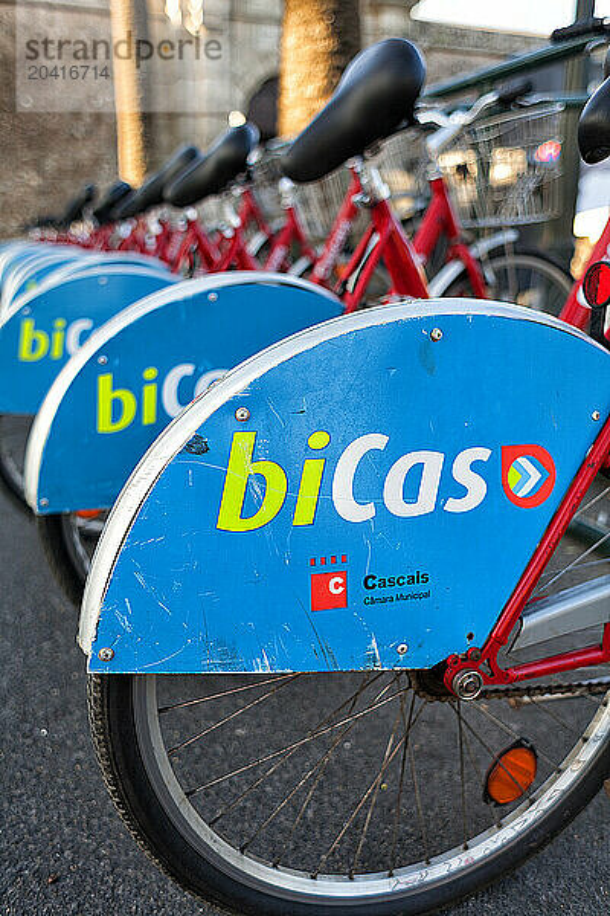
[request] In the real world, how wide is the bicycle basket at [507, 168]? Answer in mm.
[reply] Approx. 303 mm.
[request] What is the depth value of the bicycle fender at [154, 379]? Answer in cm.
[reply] Approx. 208.2 cm.
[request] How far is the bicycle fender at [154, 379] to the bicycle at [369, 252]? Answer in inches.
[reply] Approx. 17.8 in.
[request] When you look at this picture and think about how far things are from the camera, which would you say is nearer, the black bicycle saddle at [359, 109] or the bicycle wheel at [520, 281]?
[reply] The black bicycle saddle.
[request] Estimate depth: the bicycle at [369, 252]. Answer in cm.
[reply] Approx. 223.7 cm.
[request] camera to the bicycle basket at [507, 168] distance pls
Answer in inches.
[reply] Approx. 109.5 in.
